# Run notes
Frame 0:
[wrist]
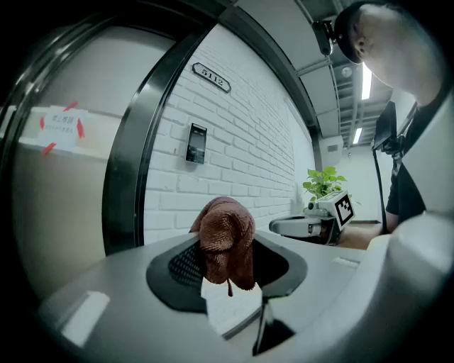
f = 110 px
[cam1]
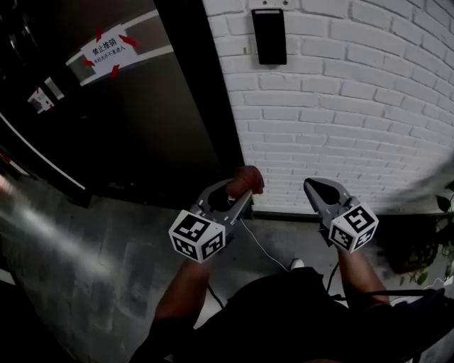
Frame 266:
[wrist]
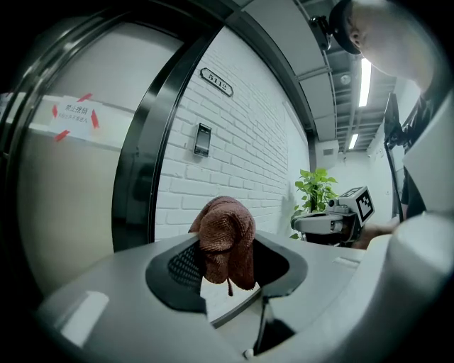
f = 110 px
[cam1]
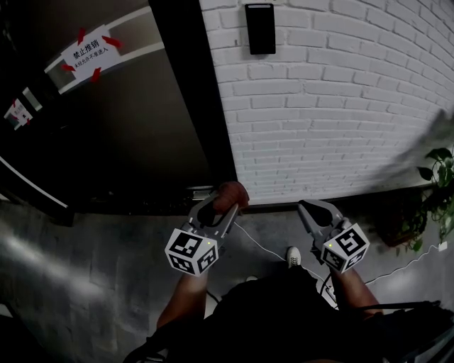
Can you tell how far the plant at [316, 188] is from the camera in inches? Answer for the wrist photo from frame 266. roughly 46.0 inches
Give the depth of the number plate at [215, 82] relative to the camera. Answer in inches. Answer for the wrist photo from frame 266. roughly 20.5 inches
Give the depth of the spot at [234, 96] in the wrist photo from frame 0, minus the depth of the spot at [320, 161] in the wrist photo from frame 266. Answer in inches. -89.9 inches
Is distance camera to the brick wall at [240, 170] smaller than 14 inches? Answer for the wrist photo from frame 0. no
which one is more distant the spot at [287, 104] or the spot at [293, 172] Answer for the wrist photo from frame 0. the spot at [287, 104]
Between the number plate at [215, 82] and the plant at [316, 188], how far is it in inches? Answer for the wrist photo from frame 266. roughly 62.0 inches
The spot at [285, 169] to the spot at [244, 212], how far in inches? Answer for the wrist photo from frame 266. roughly 54.1 inches
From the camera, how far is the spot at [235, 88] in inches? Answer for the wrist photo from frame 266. roughly 25.8 inches
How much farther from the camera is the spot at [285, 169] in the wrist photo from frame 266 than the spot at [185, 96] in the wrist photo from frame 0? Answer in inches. 34.4 inches
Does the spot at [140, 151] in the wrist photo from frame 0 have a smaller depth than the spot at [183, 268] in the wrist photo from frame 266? no
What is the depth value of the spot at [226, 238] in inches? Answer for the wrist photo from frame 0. roughly 3.2 inches
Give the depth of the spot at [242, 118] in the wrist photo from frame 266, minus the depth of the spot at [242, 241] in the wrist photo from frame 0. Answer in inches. 24.0 inches
